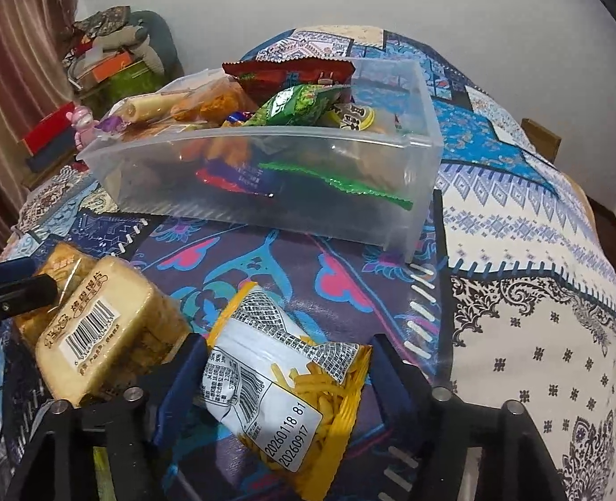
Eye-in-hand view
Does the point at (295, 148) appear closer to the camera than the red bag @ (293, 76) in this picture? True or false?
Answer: True.
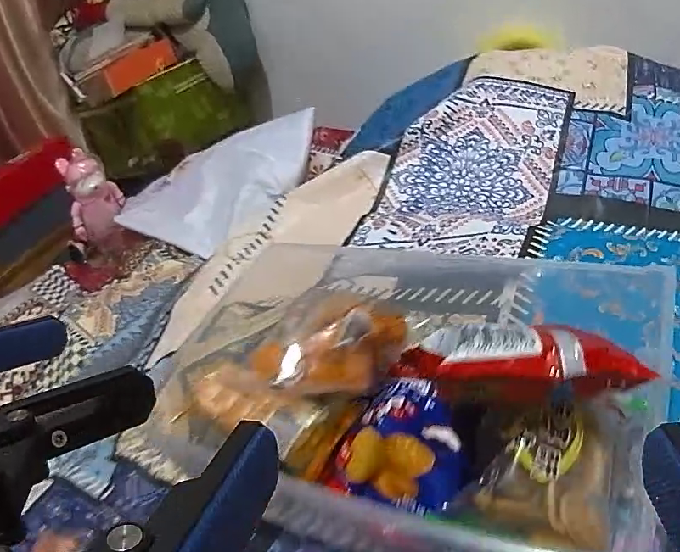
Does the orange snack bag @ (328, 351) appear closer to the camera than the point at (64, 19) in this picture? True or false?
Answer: True.
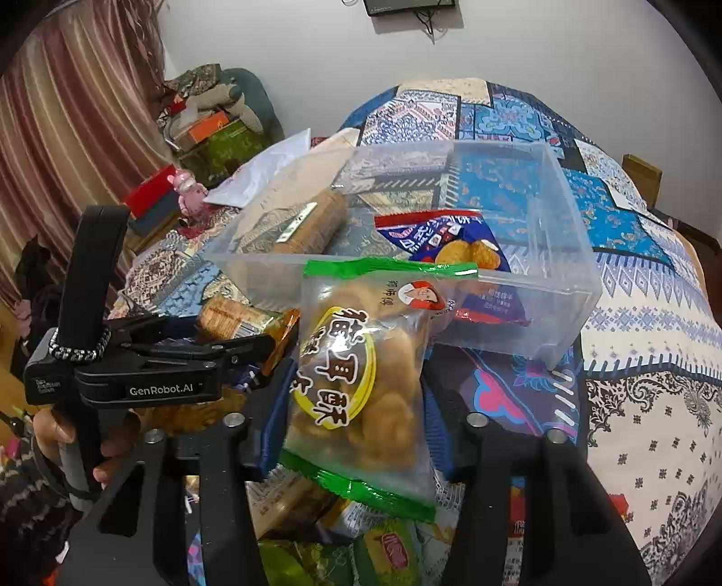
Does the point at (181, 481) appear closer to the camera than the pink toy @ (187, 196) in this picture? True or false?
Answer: True.
